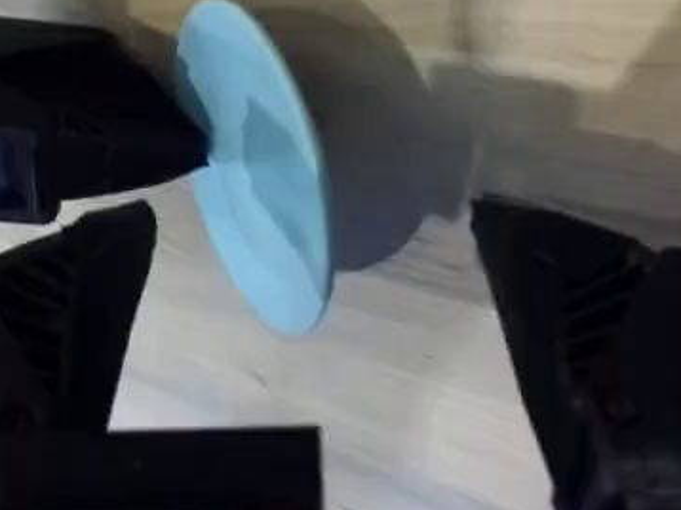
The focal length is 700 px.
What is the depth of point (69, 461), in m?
0.10
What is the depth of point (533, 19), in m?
0.19
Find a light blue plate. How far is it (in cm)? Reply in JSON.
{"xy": [259, 183], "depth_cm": 23.8}
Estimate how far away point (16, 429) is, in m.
0.11
